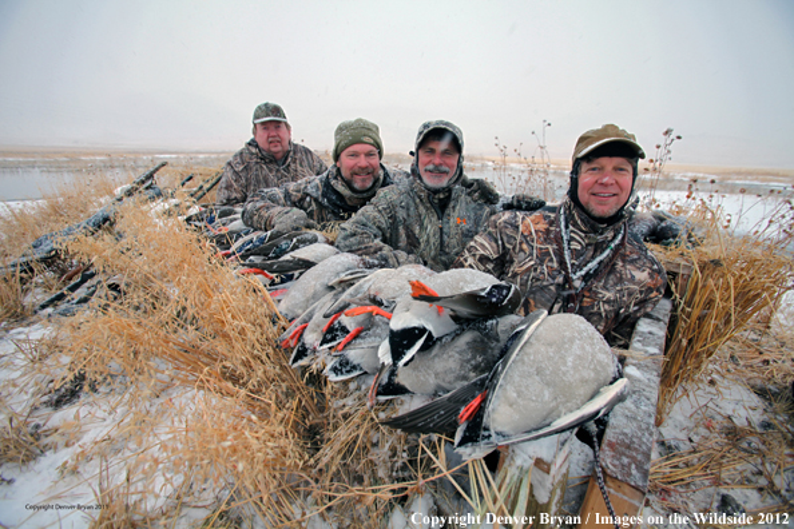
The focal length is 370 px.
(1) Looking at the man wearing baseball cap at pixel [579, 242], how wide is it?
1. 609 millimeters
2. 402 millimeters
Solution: 1.
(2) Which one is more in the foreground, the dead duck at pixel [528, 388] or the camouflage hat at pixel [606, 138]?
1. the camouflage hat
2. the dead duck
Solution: 2.
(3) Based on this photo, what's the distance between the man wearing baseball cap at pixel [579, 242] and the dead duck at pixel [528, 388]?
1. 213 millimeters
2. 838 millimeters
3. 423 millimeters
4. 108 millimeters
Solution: 2.
